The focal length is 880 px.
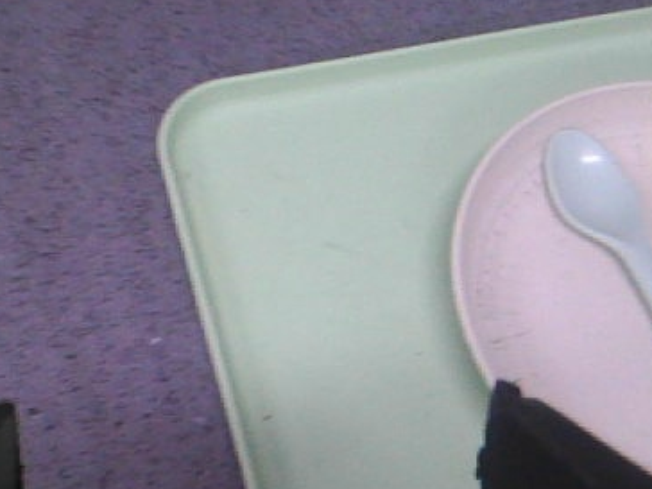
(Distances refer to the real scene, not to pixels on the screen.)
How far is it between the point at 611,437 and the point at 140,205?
20.1 centimetres

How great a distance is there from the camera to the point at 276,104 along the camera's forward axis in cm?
38.8

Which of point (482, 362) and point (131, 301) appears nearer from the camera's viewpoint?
point (482, 362)

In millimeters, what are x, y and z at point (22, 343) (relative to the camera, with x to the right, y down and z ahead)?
(-114, 37, 323)

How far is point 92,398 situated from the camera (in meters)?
0.315

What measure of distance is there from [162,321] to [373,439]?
9.1cm

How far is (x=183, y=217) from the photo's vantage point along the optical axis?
1.118ft

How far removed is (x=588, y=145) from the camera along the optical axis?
39.0 cm

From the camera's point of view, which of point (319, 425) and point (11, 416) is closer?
point (11, 416)

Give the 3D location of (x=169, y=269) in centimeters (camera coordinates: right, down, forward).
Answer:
(-6.2, 1.0, 34.5)

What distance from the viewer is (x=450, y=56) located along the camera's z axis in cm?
40.6

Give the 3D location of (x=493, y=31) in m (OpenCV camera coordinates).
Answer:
(0.079, -0.102, 0.430)

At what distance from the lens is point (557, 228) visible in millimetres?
373

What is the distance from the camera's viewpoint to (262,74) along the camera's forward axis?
1.251ft

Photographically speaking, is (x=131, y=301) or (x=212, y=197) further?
(x=212, y=197)

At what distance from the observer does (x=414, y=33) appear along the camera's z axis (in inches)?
16.66

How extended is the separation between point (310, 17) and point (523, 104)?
107mm

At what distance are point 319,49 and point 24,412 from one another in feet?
0.693

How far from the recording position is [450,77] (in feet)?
1.336

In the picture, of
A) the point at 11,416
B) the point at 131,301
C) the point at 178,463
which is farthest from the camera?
the point at 131,301

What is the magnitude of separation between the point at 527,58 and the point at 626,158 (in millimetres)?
64

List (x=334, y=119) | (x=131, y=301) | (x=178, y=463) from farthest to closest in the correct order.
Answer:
(x=334, y=119), (x=131, y=301), (x=178, y=463)

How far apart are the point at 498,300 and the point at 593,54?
141 millimetres
